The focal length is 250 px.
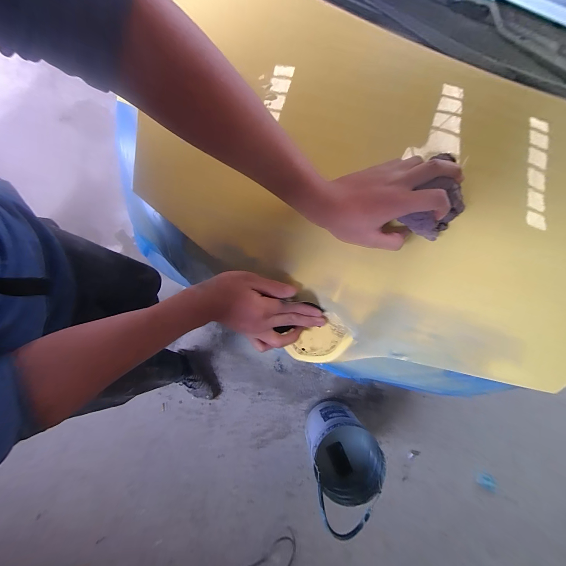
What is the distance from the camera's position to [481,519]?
1.150 meters

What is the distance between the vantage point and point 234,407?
1262 millimetres

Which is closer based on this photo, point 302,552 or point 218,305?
point 218,305

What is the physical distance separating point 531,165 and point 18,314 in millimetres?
897

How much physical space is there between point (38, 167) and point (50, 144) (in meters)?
0.230

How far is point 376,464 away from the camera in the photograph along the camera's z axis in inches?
36.18

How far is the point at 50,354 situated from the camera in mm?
295

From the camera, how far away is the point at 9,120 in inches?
63.73

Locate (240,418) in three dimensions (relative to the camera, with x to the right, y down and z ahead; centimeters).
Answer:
(-21.1, 68.1, 125.2)

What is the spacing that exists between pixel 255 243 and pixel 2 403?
1.094ft

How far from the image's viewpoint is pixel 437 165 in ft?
0.903

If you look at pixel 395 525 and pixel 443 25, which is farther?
pixel 395 525

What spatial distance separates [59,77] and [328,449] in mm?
2607

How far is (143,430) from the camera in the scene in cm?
126.5

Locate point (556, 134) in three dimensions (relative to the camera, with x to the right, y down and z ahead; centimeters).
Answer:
(50.2, -27.2, 45.6)

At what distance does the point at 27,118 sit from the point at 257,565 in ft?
9.399

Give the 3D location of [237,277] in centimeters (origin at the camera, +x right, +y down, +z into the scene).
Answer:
(-6.3, -0.7, 34.1)

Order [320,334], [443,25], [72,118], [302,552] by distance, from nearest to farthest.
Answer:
[320,334]
[443,25]
[302,552]
[72,118]

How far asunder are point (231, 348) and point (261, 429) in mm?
428

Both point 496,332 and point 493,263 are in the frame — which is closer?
point 496,332

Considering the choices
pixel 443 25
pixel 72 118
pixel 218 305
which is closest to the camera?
pixel 218 305

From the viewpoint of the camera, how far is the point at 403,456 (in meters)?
1.230

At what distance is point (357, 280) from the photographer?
13.77 inches
